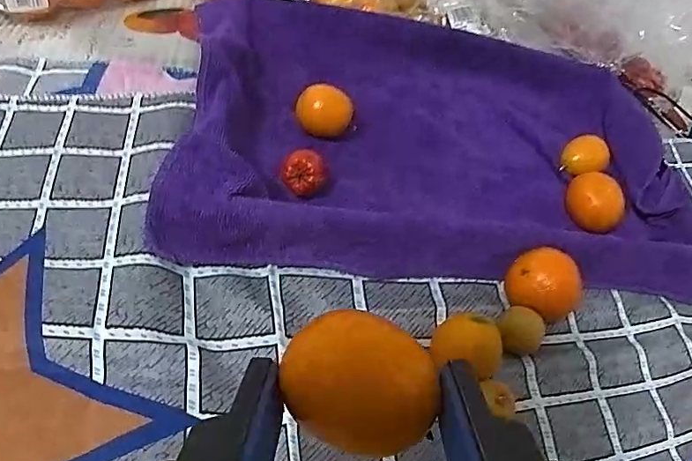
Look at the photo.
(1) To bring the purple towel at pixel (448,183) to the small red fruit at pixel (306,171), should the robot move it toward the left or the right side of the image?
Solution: Left.
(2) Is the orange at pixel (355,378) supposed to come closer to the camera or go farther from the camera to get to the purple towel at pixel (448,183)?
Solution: Farther.
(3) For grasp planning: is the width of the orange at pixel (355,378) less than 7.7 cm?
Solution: Yes.
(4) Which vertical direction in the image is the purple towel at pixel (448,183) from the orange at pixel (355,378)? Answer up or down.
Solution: Up.
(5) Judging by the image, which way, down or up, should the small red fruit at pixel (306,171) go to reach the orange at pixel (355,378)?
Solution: Down.
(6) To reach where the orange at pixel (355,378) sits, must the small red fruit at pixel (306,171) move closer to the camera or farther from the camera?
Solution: Closer.
